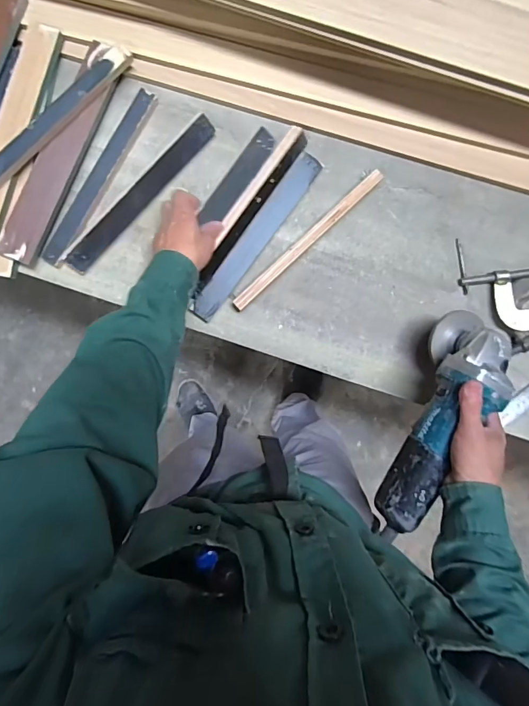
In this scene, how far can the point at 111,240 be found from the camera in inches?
23.53

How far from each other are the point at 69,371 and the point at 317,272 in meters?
0.378

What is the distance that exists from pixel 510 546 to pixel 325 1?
0.675 meters

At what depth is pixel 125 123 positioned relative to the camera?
589 mm

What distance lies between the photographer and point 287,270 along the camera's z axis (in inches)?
24.90

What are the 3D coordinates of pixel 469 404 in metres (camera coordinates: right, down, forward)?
(0.233, 0.055, 0.497)

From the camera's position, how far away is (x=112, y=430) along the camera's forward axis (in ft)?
1.276

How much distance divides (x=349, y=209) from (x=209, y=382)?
86.8 cm

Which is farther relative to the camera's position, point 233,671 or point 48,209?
point 48,209

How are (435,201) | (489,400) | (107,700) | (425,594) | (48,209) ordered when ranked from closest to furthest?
(107,700)
(425,594)
(489,400)
(48,209)
(435,201)

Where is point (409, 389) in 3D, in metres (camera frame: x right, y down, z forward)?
(0.216, 0.048, 0.648)

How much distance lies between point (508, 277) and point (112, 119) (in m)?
0.639

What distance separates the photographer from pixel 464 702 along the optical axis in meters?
0.263

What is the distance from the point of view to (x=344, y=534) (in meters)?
0.378

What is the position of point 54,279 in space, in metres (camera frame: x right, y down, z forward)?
(-0.313, -0.113, 0.611)

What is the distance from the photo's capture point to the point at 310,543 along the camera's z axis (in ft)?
1.157

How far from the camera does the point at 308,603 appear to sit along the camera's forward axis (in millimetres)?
306

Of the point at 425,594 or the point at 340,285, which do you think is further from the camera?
the point at 340,285

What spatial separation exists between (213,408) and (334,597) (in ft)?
3.483

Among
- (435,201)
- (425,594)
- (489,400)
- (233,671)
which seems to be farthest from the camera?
(435,201)

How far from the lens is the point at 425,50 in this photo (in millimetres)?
519

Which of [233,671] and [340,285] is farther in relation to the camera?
[340,285]

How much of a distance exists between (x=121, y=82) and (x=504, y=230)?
630 millimetres
